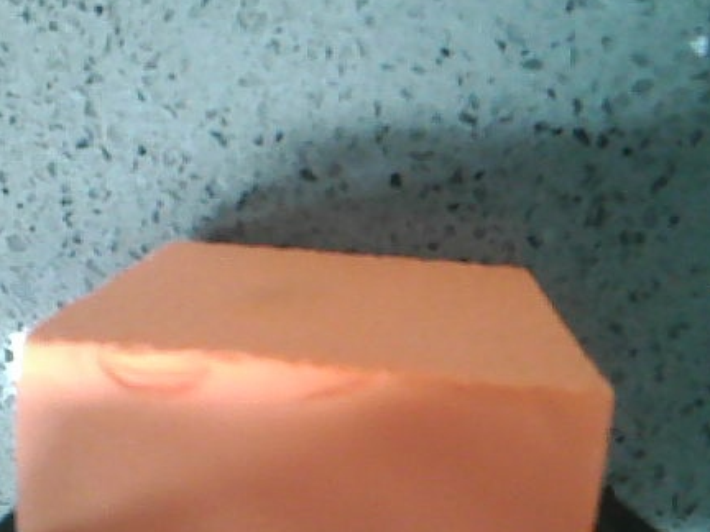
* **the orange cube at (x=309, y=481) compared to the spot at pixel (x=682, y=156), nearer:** the orange cube at (x=309, y=481)
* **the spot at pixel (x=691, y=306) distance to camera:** 13.4 centimetres
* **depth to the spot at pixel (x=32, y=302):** 14.7 centimetres
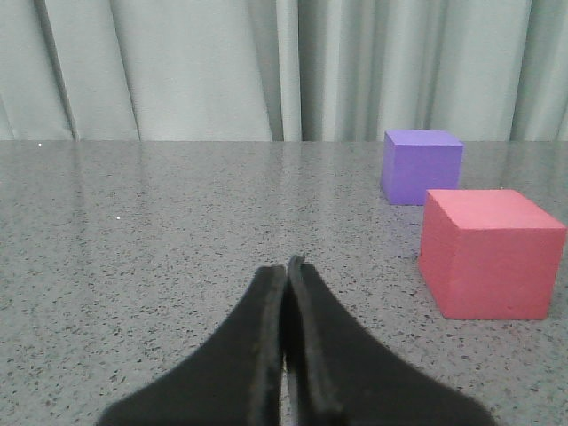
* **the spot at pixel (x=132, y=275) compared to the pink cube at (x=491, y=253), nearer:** the pink cube at (x=491, y=253)
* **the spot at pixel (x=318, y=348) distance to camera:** 7.5 centimetres
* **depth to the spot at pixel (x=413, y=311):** 26.1 centimetres
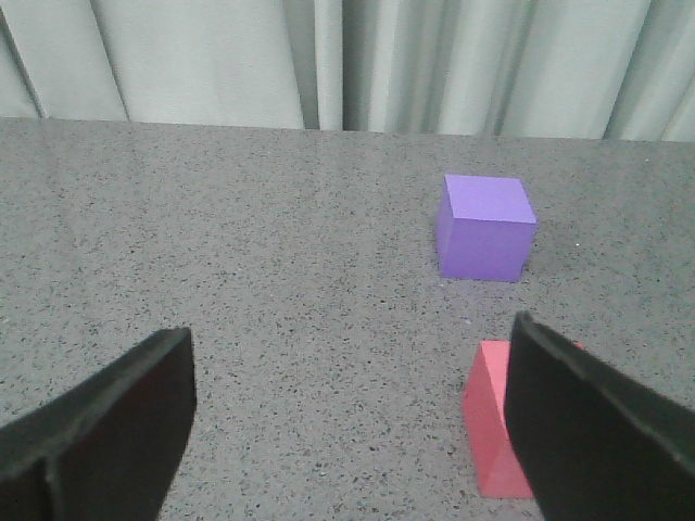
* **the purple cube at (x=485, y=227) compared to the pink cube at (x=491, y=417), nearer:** the pink cube
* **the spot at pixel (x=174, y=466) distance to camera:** 9.6 centimetres
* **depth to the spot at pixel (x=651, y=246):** 46.8 centimetres
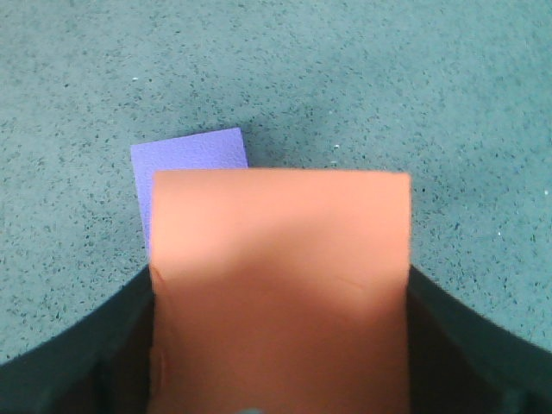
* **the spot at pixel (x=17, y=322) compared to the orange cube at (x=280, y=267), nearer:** the orange cube at (x=280, y=267)
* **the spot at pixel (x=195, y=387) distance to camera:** 9.5 centimetres
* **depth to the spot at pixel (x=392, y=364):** 9.8 centimetres
